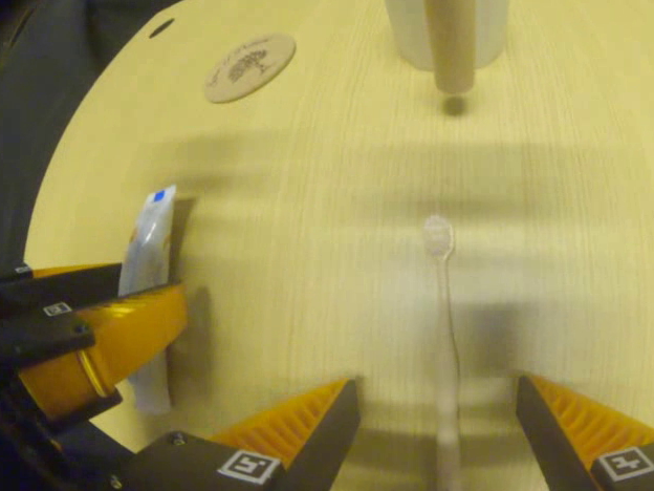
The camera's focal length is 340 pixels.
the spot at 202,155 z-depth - 23 cm
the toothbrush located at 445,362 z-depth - 14 cm
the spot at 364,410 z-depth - 15 cm
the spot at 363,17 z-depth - 23 cm
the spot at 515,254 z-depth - 14 cm
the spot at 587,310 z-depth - 12 cm
